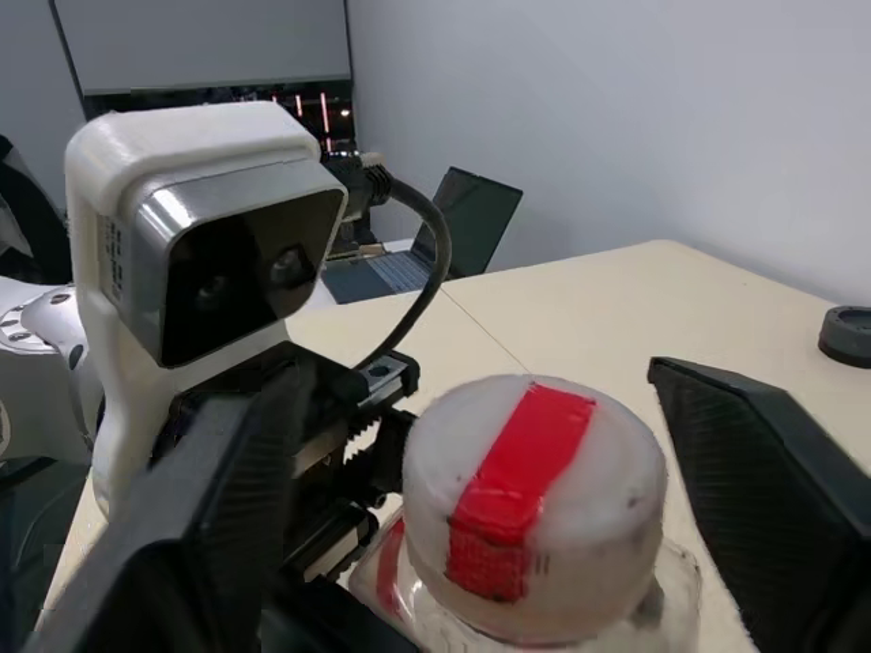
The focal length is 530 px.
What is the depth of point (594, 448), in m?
0.077
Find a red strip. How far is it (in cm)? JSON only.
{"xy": [491, 523], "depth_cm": 6.6}
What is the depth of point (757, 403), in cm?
7.4
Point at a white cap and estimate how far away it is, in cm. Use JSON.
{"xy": [534, 475], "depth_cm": 7.1}
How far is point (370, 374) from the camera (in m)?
0.155
